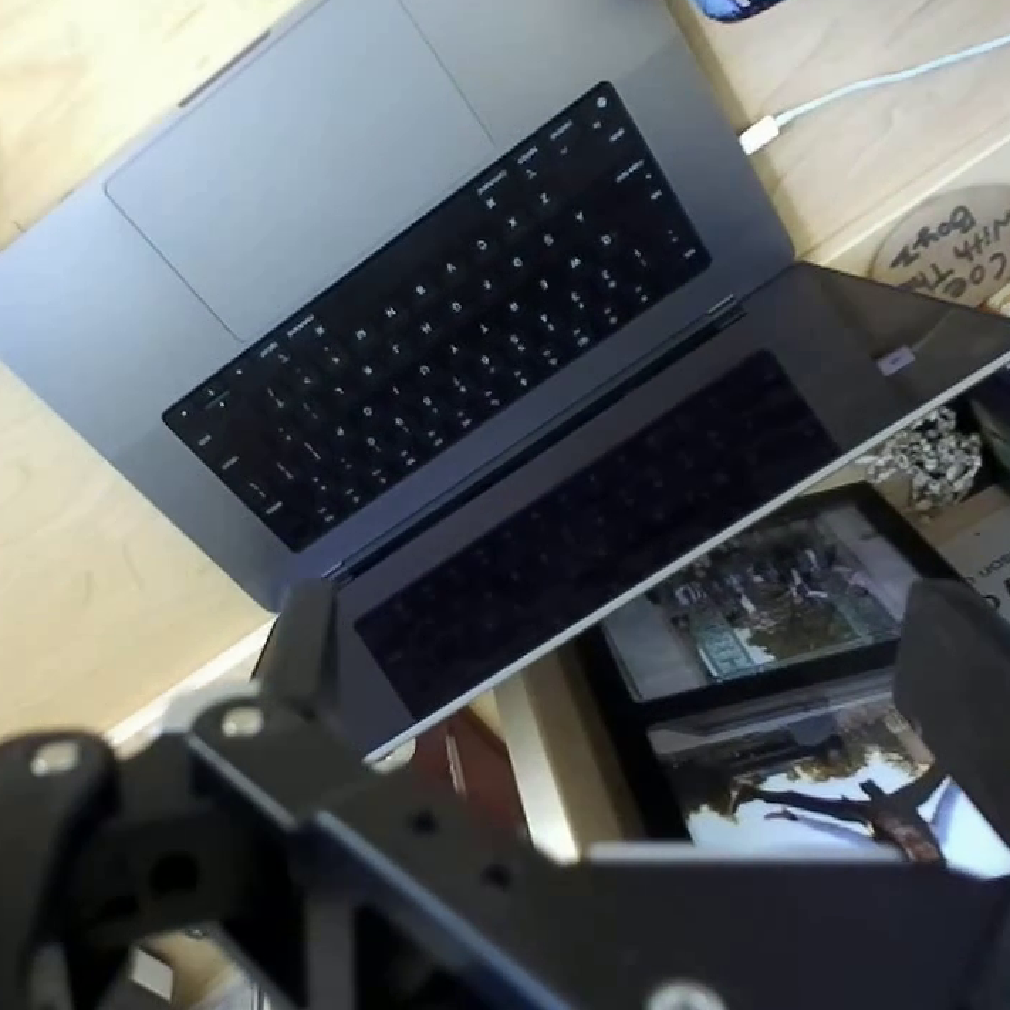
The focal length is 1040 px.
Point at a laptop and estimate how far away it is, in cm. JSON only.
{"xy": [415, 316], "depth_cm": 53.2}
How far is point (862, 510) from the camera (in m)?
0.585
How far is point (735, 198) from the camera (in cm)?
52.2
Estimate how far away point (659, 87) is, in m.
0.490
